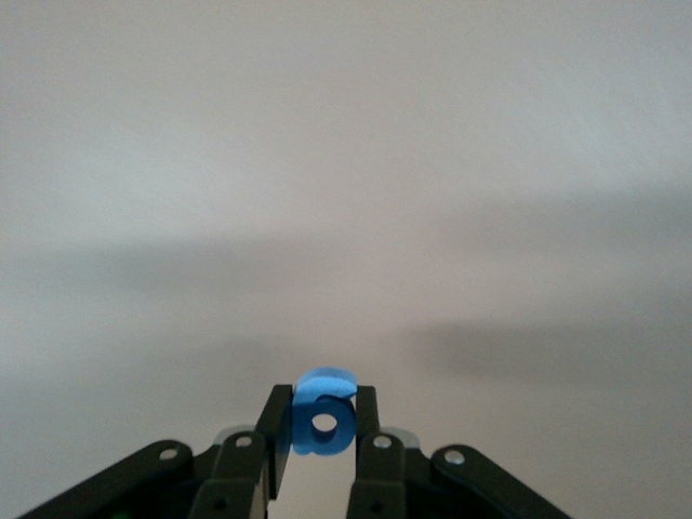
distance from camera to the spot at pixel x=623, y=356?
0.230 meters
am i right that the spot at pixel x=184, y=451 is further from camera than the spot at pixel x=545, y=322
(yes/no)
no
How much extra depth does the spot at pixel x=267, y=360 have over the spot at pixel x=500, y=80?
0.037 meters
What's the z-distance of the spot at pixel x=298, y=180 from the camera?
0.232 meters
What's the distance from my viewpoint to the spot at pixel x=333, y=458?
0.255 meters
